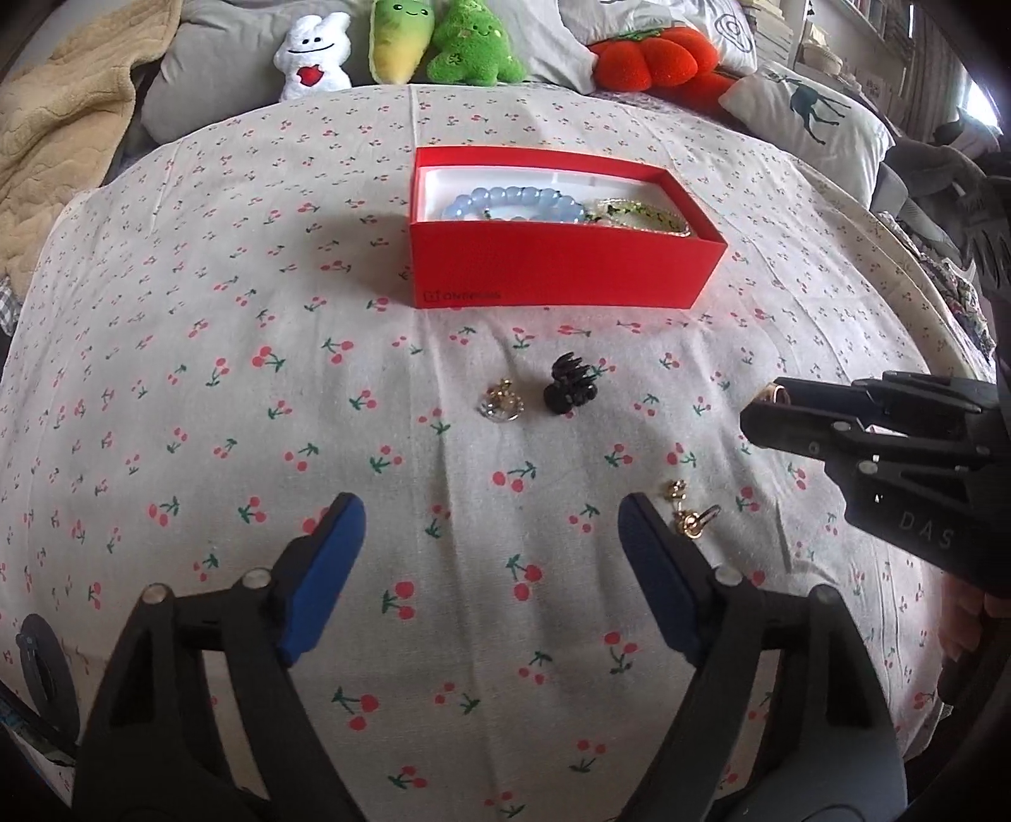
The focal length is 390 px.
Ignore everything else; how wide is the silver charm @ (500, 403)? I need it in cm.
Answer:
1.9
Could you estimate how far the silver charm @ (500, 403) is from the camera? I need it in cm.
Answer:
17.2
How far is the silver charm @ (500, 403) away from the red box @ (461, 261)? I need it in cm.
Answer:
7.2
